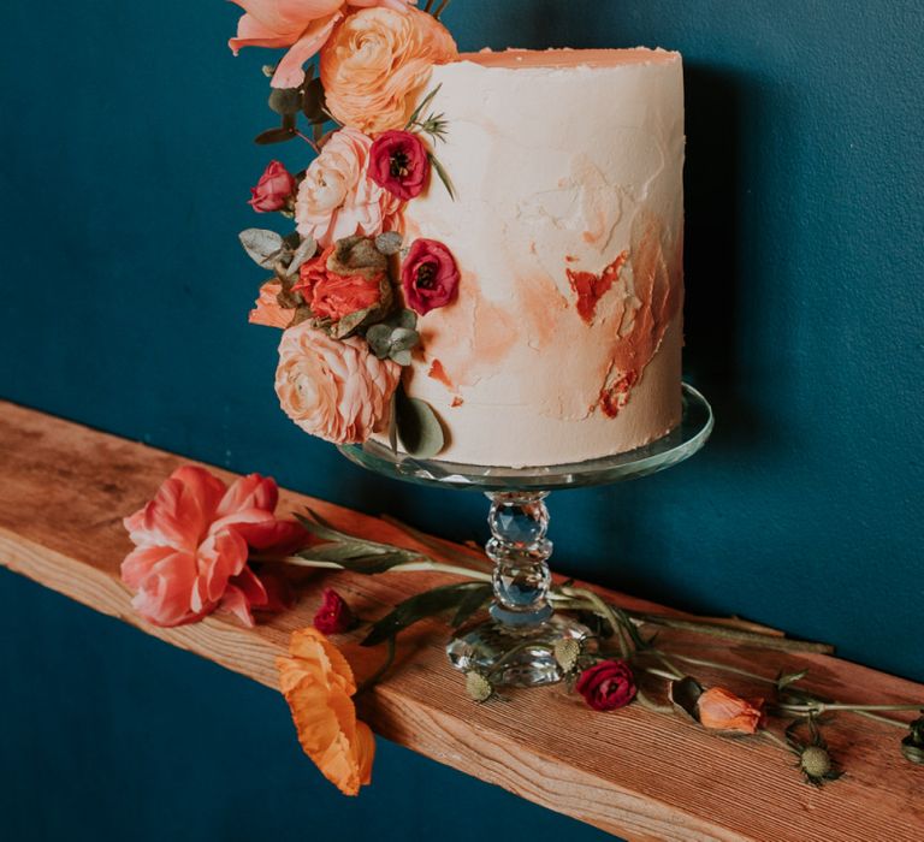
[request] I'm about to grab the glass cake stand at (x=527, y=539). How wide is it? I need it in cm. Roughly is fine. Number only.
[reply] 17
